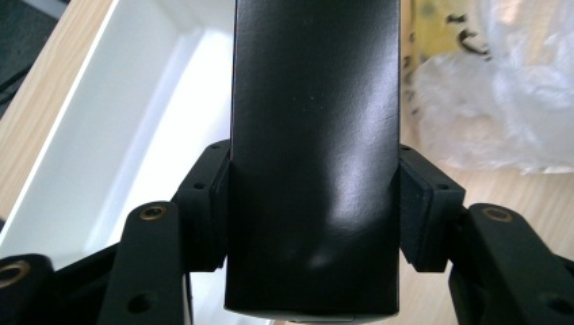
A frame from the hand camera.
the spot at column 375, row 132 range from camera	9.1 centimetres.
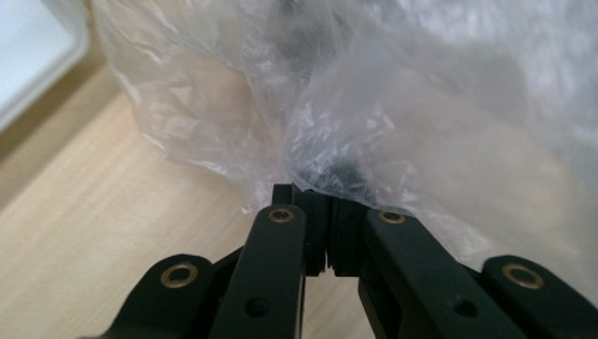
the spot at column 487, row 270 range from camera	6.2 centimetres.
